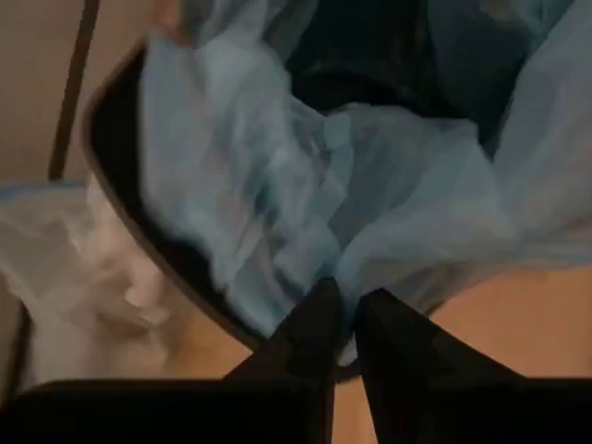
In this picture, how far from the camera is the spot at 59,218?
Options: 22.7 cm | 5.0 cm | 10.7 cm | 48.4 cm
48.4 cm
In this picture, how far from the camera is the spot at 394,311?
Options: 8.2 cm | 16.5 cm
8.2 cm
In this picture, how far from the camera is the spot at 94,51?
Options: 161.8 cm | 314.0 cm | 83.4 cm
161.8 cm
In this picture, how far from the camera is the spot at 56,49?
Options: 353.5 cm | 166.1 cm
166.1 cm
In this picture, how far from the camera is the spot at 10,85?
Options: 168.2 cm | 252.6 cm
168.2 cm
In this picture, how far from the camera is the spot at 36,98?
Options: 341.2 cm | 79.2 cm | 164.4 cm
164.4 cm
